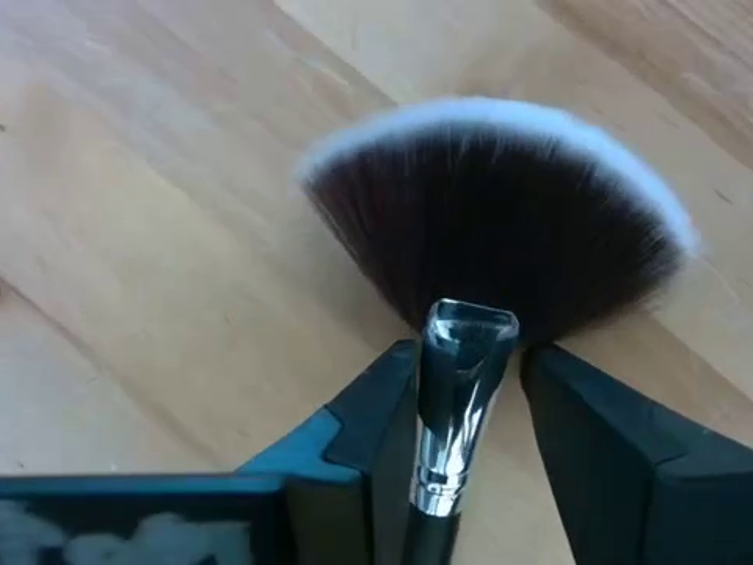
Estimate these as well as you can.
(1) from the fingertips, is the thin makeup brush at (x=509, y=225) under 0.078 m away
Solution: Yep
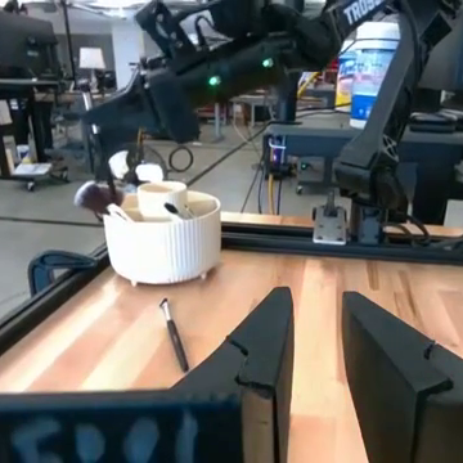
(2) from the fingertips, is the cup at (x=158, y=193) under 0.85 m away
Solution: Yep
